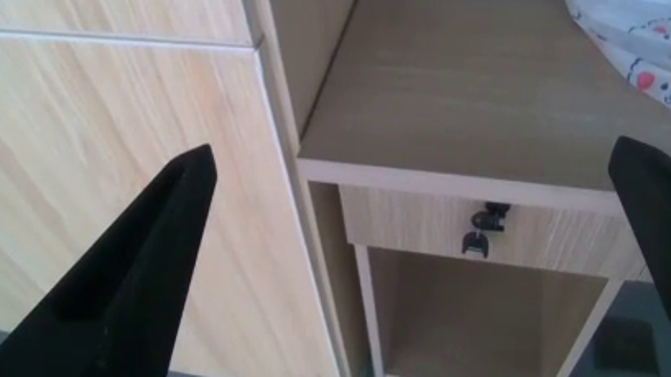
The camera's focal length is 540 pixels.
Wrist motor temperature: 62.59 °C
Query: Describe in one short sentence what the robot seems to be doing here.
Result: The gripper seems to be approaching the key in the drawer's lock, perhaps to turn it or pull it out.
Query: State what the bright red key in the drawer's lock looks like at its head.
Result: The key is black, not red, with a forked-looking head.
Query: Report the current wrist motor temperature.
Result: 62.59 °C
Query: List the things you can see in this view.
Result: Gripper fingers, wooden cabinet, desk, drawer, key in a lock, white patterned item
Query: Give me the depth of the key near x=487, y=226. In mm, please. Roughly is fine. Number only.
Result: 477
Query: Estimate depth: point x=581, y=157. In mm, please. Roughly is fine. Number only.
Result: 442
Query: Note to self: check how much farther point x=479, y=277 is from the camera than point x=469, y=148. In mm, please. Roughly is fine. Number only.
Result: 545
